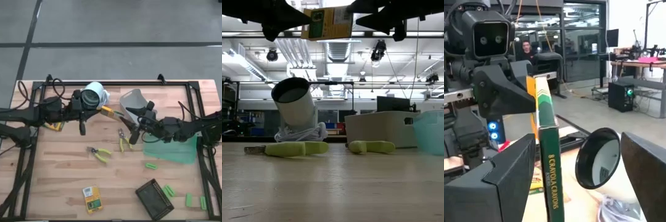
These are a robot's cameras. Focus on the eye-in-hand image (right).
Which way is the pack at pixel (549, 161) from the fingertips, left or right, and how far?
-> 17 mm left
